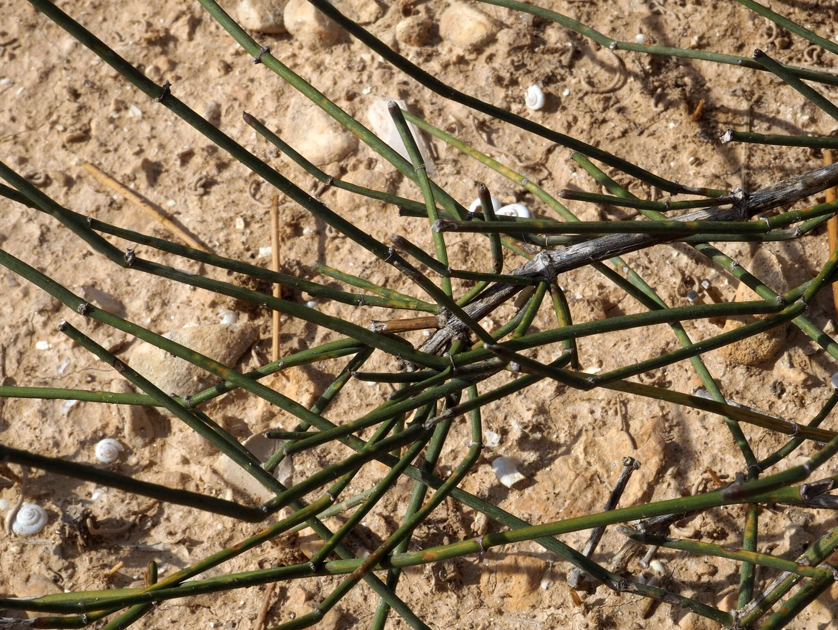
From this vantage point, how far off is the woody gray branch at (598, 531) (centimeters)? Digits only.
16.2
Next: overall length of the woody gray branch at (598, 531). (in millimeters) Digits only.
24
